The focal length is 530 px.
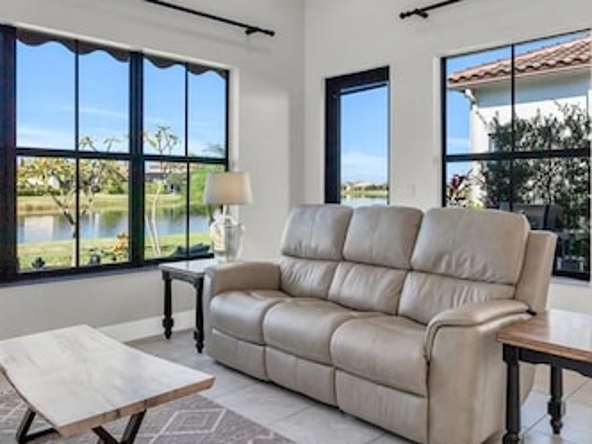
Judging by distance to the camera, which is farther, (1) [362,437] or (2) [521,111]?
(2) [521,111]

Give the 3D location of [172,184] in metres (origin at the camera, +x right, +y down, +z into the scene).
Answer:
(-1.05, -0.33, 4.67)

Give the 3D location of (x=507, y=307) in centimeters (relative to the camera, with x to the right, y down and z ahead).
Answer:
(102, 41, 248)

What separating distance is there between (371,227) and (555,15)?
202cm

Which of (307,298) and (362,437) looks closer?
(362,437)

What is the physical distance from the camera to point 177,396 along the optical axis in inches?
82.7

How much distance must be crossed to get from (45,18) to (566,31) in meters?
3.68

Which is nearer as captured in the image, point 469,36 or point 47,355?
point 47,355

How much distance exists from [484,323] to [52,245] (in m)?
3.19

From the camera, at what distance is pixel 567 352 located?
6.47 ft

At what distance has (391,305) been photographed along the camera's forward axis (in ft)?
10.3

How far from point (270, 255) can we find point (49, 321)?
2.06m

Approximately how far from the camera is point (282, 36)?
529 cm

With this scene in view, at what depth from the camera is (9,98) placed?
3.81 m

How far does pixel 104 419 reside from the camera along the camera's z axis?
190cm

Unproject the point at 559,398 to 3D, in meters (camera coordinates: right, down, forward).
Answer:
(1.30, 0.87, 2.55)

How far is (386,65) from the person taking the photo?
476 centimetres

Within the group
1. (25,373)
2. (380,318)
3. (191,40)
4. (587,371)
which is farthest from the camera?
(191,40)

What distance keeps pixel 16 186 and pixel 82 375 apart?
2.15 meters

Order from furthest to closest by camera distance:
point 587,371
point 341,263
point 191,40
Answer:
point 191,40
point 341,263
point 587,371

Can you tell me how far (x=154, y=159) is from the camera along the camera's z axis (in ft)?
14.9

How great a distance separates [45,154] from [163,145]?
926mm

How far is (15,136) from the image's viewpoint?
386 centimetres
